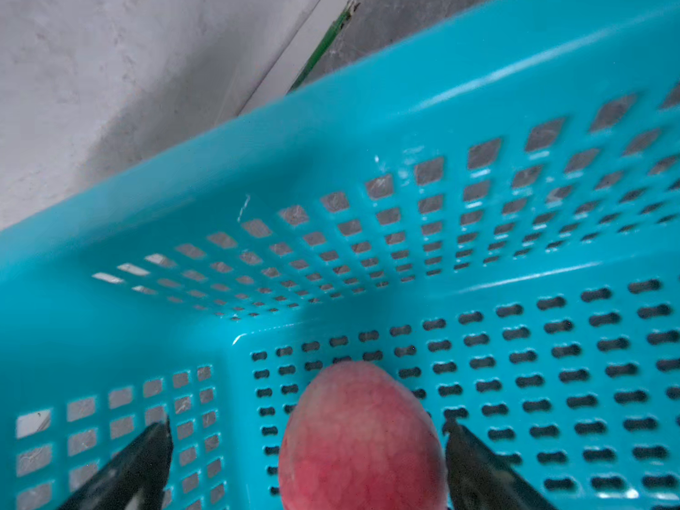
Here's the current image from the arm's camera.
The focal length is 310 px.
From the camera's viewpoint, is pixel (284, 424) closer in than pixel (34, 390)?
=> no
I need to know: is pixel (123, 29) over 2 inches from the camera?
=> yes
what's the real distance pixel (262, 37) to pixel (284, 424)
A rough figure will do. Answer in a sentence.
=> Pixel (262, 37) and pixel (284, 424) sit about 8 inches from each other.
what is distance of pixel (417, 355) to the camera
A rough figure will do. Answer in a sentence.
=> The distance between the lens and pixel (417, 355) is 6 inches.
Could you work out the distance between pixel (34, 390) and pixel (671, 198)? A rough figure will do. Answer in a sentence.
=> The actual distance between pixel (34, 390) and pixel (671, 198) is close to 8 inches.
how far apart pixel (417, 355) and pixel (123, 29)
A rough figure will do. Answer in a sentence.
=> The actual distance between pixel (417, 355) and pixel (123, 29) is close to 7 inches.
Need depth of pixel (262, 37) from the camera. A rough figure will do. Answer in a sentence.
=> Measured from the camera, pixel (262, 37) is 7 inches away.
